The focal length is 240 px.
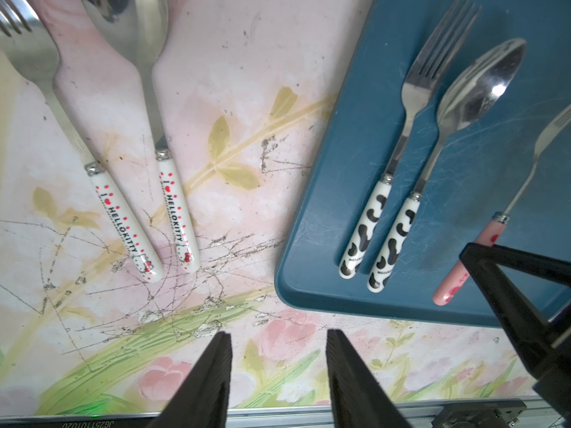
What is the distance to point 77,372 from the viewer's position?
214 millimetres

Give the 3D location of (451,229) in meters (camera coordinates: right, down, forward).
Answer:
(0.148, 0.012, 0.218)

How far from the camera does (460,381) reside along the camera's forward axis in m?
0.385

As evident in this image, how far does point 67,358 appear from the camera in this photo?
205mm

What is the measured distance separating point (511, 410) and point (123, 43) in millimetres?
730

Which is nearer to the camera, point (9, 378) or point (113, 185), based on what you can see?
point (113, 185)

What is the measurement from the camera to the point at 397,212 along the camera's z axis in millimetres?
198

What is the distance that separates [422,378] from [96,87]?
472 millimetres

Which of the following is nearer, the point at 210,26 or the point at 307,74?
the point at 210,26

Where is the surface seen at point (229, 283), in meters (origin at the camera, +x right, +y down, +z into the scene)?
(-0.048, 0.055, 0.205)

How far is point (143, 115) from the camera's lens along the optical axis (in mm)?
136

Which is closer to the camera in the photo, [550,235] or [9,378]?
[9,378]

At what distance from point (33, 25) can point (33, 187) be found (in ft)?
0.272

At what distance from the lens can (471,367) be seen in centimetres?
36.9

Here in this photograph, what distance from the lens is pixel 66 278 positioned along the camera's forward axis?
171 mm

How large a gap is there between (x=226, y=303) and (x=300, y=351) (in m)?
0.110

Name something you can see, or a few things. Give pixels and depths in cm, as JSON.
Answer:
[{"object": "Hello Kitty spoon", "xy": [174, 211], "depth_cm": 15.4}]

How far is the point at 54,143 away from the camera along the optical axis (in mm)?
133
